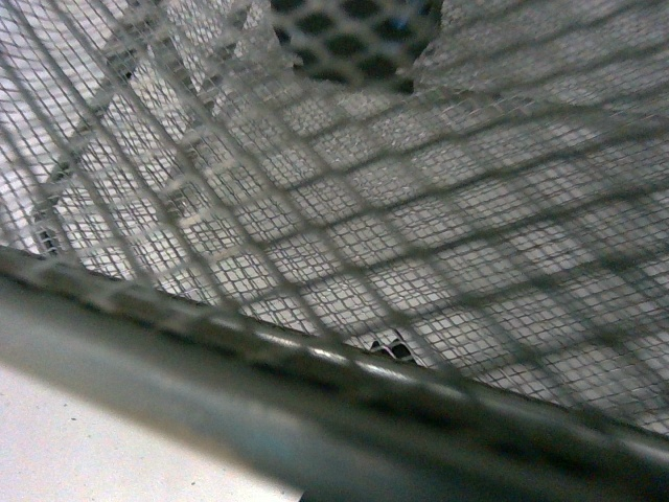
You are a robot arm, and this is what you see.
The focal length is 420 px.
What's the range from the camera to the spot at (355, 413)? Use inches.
The spot at (355, 413) sits about 2.9 in away.

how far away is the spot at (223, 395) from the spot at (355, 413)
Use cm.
I get 2.5 cm.

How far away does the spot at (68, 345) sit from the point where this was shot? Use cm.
Looks like 8.8 cm.

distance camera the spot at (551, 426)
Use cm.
The depth is 6.5 cm.

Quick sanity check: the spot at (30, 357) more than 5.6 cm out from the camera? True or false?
True

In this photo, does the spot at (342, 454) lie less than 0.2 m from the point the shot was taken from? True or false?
True

